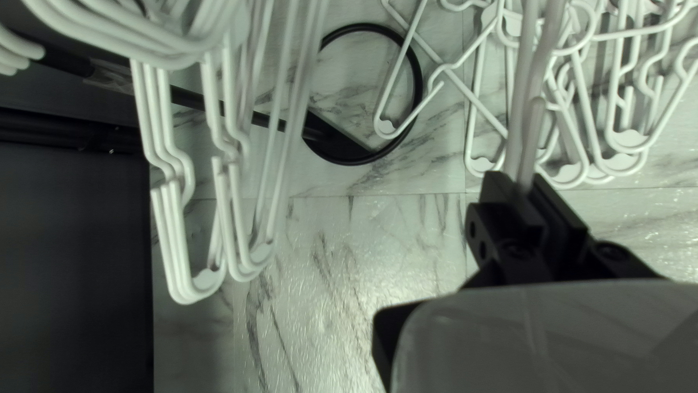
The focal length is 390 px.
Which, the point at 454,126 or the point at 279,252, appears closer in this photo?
the point at 454,126

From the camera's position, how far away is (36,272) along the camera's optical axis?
56.7cm

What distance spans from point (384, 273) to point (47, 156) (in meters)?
0.525

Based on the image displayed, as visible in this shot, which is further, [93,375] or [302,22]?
[93,375]

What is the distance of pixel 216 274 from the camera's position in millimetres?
257

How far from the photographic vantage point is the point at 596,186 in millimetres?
353

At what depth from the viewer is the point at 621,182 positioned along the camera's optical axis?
0.344 meters

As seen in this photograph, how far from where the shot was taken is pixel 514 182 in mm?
145

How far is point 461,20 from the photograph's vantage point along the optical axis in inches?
15.96

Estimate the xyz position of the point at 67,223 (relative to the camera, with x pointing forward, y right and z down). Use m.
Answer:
(0.608, -0.429, 0.026)

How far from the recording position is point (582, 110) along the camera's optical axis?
352 mm

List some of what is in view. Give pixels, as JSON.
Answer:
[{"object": "hanger", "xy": [525, 131]}]

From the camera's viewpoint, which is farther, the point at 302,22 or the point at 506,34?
the point at 302,22

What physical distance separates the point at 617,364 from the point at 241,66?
21.1 cm

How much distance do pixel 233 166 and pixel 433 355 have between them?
0.630 feet

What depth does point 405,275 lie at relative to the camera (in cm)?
43.6

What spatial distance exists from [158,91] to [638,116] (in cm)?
36.7

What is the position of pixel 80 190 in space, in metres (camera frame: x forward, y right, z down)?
(0.627, -0.423, -0.025)
